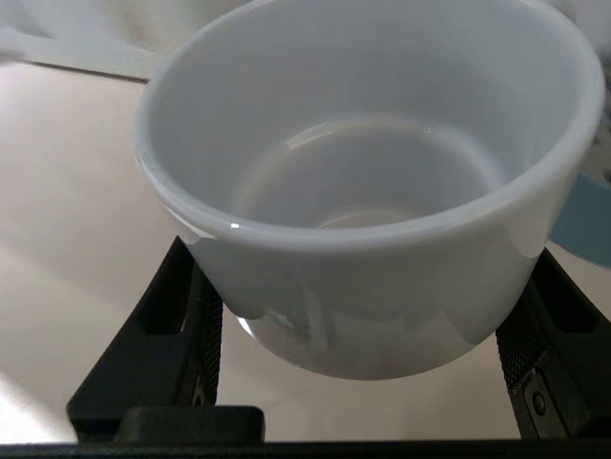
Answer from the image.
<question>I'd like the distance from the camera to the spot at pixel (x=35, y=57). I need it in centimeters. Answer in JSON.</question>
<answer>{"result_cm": 44.1}</answer>
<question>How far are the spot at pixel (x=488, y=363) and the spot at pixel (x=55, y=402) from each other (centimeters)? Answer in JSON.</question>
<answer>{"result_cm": 22.2}</answer>
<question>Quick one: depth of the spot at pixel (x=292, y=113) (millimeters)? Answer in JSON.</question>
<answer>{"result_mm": 121}</answer>
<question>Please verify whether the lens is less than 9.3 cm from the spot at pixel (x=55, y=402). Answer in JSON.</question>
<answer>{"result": false}</answer>
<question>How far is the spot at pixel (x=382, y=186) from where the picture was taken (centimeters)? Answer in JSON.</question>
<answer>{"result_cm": 12.9}</answer>
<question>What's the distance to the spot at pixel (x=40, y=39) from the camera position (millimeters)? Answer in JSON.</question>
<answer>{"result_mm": 414}</answer>
